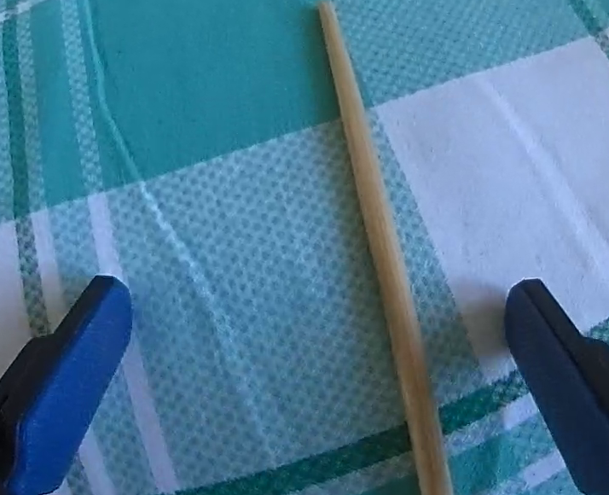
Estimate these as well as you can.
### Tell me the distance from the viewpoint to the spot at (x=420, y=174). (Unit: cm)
It's roughly 12.6 centimetres from the lens.

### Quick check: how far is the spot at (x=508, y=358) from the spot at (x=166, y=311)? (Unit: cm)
Best guess: 7.9 centimetres.

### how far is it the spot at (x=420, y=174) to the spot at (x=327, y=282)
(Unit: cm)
roughly 3.5 centimetres

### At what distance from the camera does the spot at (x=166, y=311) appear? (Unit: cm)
Its depth is about 11.9 centimetres.

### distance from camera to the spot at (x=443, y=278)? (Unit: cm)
Roughly 12.0 centimetres.

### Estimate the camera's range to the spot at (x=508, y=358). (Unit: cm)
The camera is 11.5 centimetres from the spot at (x=508, y=358).

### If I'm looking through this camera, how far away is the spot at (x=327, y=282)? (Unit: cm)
Close to 12.1 centimetres.

